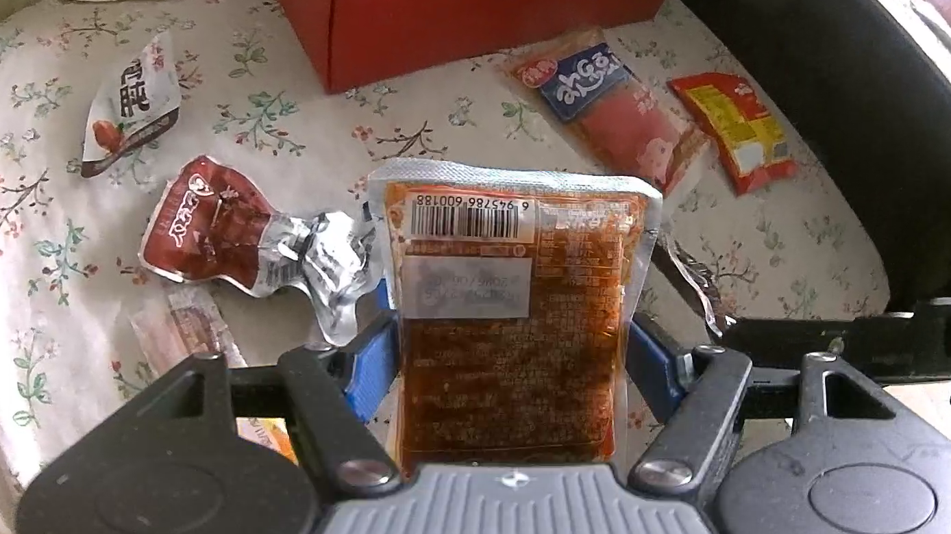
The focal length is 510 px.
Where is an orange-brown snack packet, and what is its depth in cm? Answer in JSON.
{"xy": [516, 296], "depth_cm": 13.7}
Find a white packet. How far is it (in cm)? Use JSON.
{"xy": [133, 105], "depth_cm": 20.3}
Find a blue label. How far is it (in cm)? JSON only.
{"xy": [583, 79], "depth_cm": 29.8}
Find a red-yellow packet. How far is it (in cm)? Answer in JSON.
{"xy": [736, 132], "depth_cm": 32.7}
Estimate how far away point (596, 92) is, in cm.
29.5
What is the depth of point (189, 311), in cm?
17.2
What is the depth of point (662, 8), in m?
0.411
